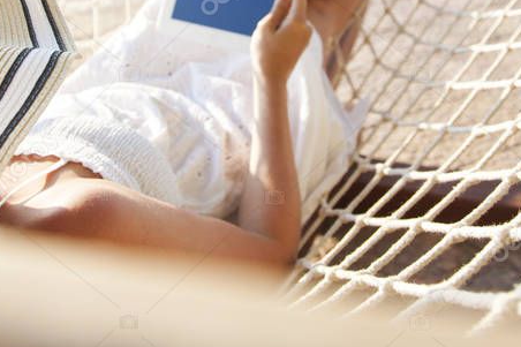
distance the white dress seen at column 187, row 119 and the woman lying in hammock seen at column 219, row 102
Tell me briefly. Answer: Around 0.07 meters, point to point.
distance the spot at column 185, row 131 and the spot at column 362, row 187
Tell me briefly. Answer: Around 0.27 meters, point to point.
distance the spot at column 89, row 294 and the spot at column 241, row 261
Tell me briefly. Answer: Around 0.65 meters, point to point.
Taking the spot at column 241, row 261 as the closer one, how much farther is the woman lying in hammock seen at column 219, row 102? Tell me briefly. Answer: 0.31 meters.
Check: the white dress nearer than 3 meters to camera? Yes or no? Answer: yes
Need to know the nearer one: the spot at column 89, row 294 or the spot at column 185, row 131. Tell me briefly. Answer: Closer: the spot at column 89, row 294
